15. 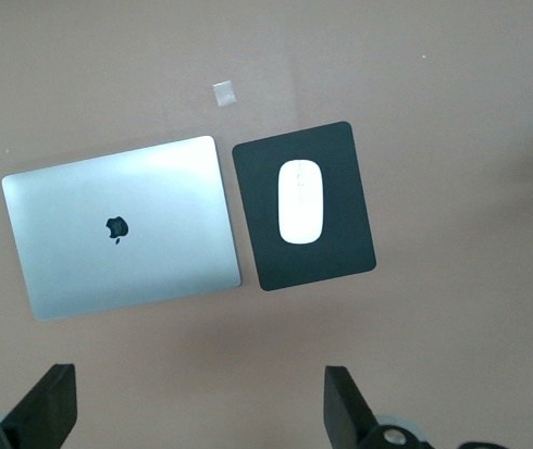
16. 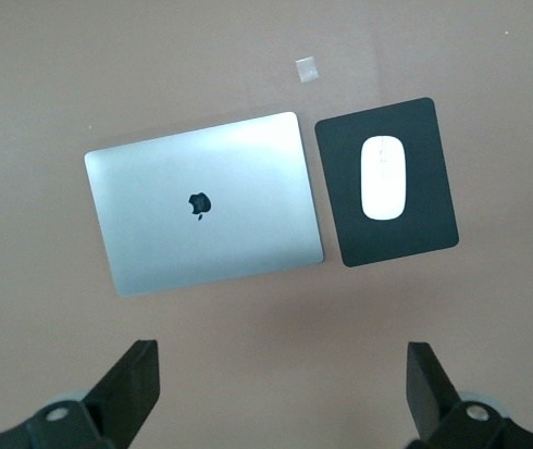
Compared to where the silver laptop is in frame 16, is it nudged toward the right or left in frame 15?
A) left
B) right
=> A
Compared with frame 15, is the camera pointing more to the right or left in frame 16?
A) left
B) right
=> A
